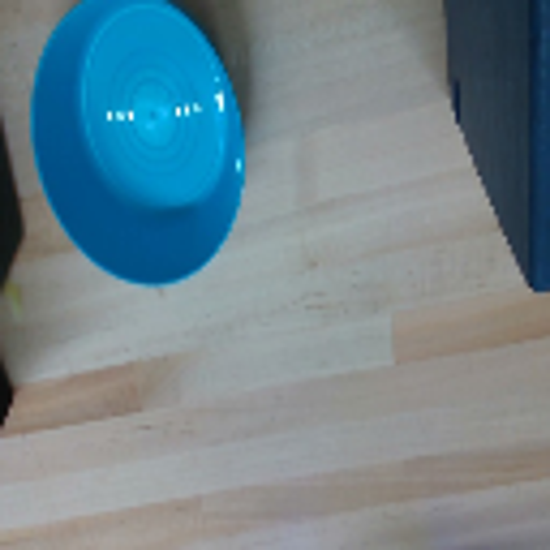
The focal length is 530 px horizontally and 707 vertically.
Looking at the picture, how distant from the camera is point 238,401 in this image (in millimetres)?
400

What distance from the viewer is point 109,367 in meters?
0.39

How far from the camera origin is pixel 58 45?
0.30 metres

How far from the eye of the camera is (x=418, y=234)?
34.8 centimetres

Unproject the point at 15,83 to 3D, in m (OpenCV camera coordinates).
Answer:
(-0.154, -0.084, 0.317)

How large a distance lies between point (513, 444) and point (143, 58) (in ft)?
1.11

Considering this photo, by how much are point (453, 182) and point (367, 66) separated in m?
0.08

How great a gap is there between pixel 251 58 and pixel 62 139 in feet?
0.39

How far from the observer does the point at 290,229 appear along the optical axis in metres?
0.35

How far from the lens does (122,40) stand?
12.14 inches

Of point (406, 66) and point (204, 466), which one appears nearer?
point (406, 66)

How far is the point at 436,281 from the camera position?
0.36 m

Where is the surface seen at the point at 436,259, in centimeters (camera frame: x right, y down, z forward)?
(10.7, -0.7, 35.5)

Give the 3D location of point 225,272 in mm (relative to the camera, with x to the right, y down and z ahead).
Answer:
(-34, 0, 360)

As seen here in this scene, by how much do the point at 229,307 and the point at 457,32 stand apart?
0.630 feet

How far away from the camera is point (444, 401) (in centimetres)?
39.7

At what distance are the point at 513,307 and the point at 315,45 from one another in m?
0.19

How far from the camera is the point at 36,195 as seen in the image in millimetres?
342

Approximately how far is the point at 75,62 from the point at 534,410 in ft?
1.19
